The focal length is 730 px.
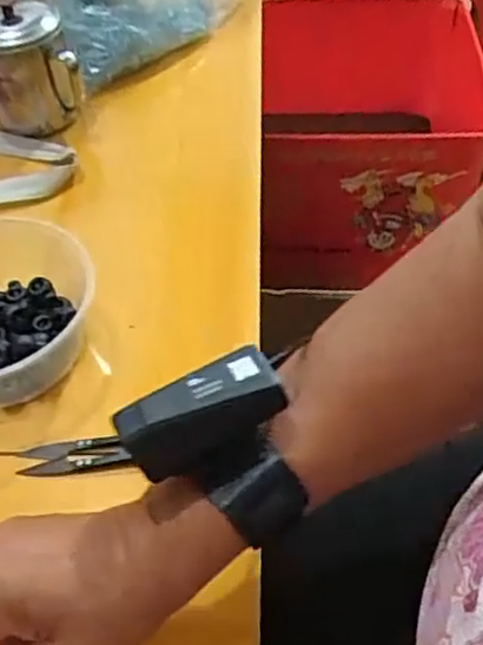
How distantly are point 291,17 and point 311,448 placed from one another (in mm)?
966

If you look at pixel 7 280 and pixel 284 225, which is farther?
pixel 284 225

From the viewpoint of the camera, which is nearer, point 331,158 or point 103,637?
point 103,637

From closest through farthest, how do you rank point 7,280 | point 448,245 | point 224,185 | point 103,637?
point 103,637 < point 448,245 < point 7,280 < point 224,185

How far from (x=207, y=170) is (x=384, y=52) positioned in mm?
540

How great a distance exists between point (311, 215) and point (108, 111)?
1.164 ft

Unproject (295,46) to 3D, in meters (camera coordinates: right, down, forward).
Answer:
(0.080, -0.411, 1.158)

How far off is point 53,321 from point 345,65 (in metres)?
0.86

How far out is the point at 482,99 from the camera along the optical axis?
4.315 feet

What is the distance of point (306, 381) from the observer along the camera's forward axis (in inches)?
13.01

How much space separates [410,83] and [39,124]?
77.0cm

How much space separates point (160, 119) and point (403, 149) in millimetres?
319

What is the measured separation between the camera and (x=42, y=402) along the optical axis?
46.6 cm

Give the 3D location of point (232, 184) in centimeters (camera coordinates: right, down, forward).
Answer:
(-1.0, -14.7, 81.6)

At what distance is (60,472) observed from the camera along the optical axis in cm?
43.3

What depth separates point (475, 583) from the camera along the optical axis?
1.036 feet

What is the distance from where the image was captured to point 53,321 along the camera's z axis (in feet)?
1.62

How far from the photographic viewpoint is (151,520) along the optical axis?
1.019 feet

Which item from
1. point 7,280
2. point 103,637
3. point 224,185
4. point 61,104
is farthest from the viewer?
point 224,185

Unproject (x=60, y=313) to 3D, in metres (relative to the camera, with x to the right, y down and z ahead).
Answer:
(-0.122, -0.005, 0.495)

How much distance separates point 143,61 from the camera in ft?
2.36

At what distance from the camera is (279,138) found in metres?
0.90

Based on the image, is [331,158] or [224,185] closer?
[224,185]
